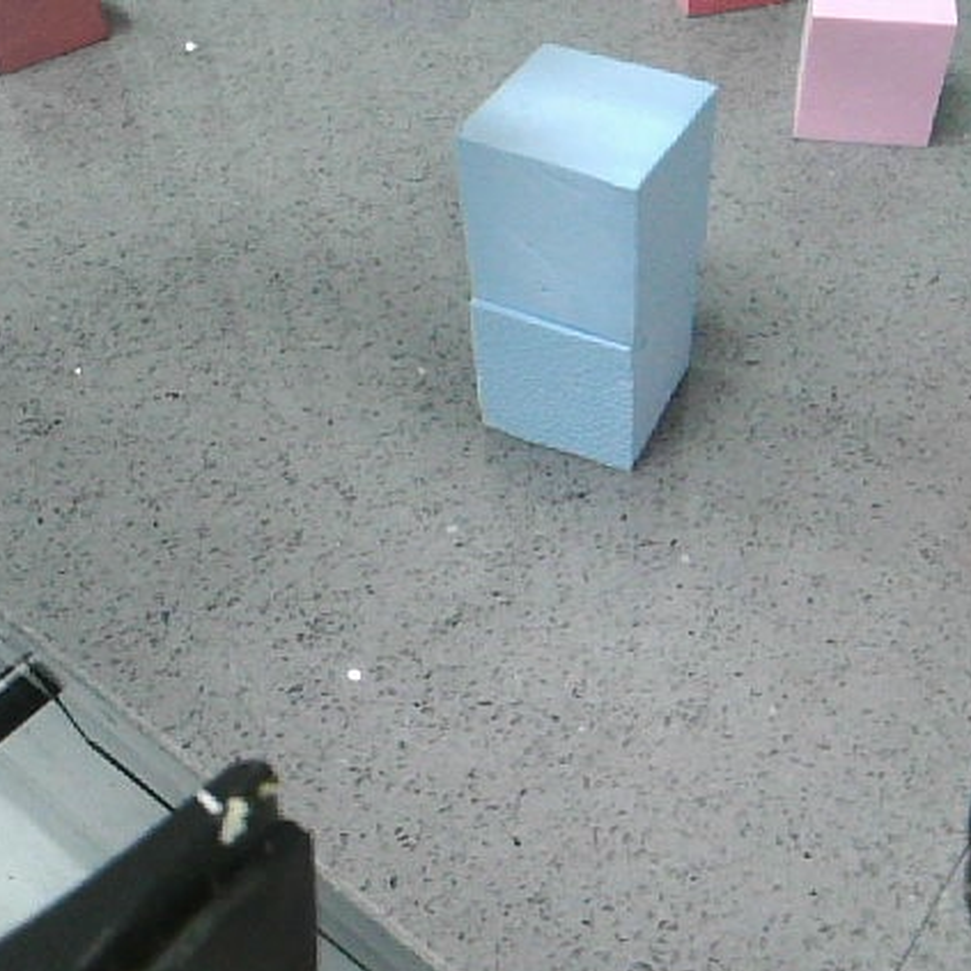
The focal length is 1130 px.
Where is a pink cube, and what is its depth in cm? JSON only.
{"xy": [873, 63], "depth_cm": 50.3}
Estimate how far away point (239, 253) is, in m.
0.482
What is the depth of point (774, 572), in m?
0.377
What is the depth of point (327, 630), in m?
0.363
